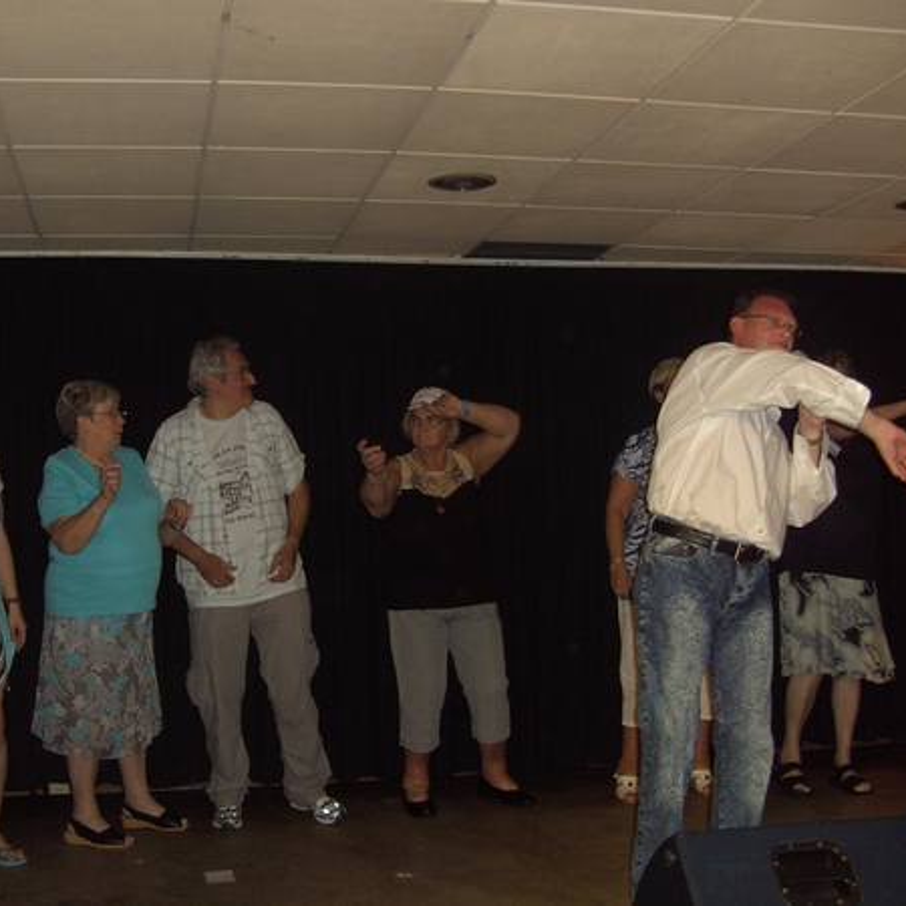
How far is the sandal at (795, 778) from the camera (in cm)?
496.2
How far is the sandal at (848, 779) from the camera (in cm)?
476.4
